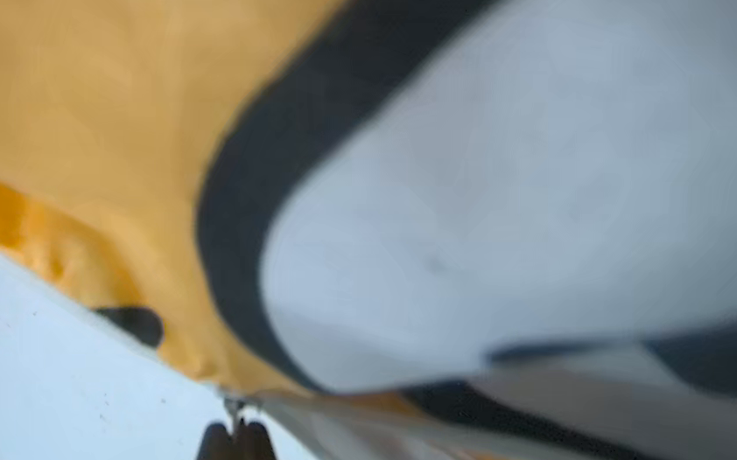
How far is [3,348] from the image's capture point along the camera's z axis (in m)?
0.228

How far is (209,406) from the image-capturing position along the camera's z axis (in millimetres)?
185

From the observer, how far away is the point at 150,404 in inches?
7.74

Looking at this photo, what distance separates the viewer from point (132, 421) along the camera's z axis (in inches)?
7.93

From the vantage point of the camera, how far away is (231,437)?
89mm

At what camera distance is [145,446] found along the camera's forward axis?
0.200 metres
